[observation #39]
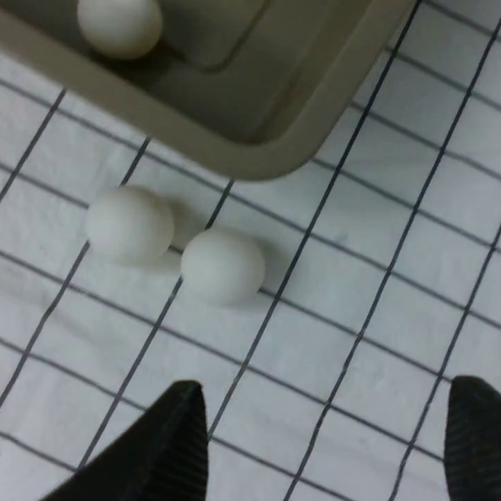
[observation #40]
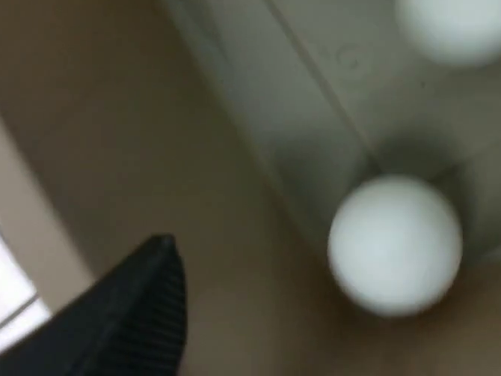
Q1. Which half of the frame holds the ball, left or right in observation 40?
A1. Right

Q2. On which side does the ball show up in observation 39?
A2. Left

